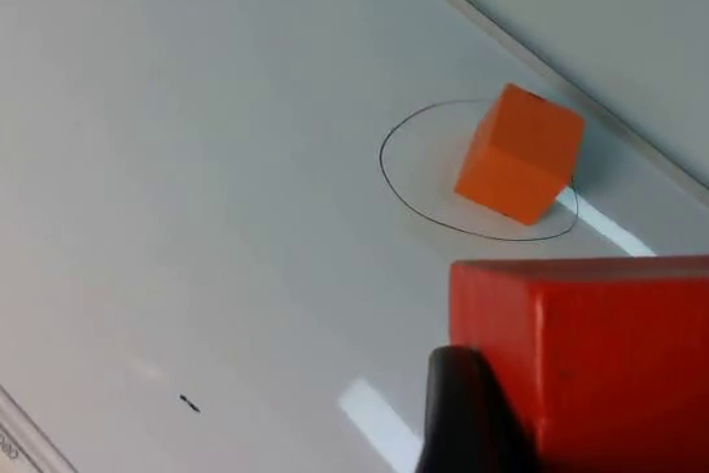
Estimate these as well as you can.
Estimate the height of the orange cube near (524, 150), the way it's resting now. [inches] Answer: 2.5
